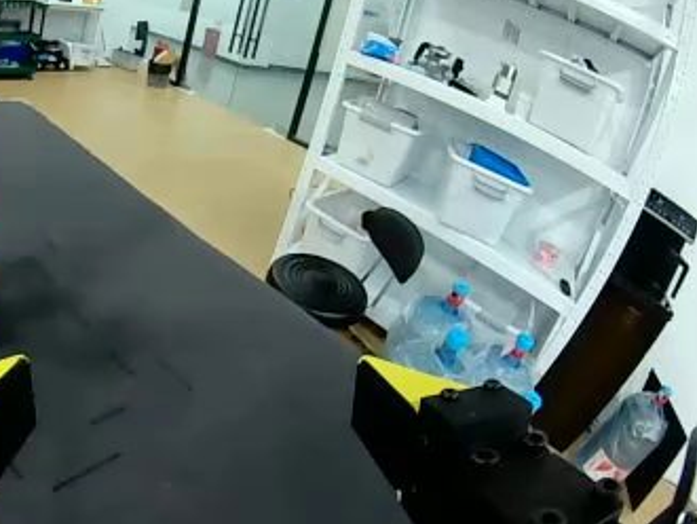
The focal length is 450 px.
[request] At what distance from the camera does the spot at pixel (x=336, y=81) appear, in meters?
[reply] 1.476 m
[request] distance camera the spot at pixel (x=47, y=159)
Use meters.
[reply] 0.563 m
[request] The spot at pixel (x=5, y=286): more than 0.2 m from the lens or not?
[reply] yep
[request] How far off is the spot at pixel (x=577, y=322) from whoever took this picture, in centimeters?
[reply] 130.4 cm
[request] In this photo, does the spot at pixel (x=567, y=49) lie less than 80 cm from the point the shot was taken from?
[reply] nope
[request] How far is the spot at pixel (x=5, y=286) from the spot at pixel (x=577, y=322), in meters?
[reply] 1.459 m
